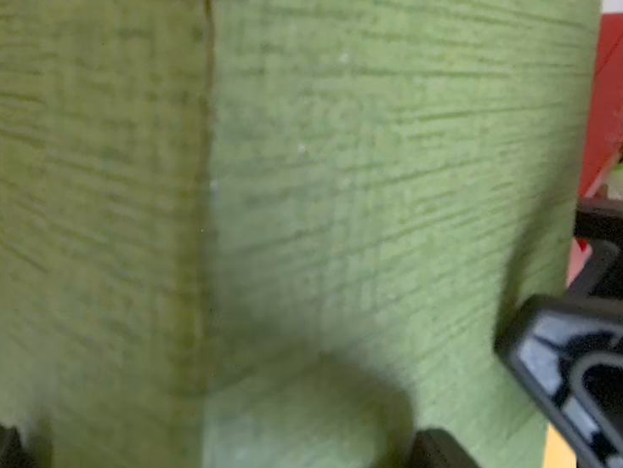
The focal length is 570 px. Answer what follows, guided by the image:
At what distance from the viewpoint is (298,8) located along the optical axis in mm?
67

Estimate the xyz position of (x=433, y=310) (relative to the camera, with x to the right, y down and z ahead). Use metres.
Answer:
(0.021, 0.012, 0.112)

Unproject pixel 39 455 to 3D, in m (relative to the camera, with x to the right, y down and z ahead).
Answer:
(-0.044, 0.033, 0.091)

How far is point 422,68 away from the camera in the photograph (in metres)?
0.09

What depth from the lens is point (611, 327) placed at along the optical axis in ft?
0.47

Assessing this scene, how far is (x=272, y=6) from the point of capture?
0.06 metres

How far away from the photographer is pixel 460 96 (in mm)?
105

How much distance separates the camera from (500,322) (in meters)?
0.14

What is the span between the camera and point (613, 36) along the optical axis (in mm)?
282

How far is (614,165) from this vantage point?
280 mm
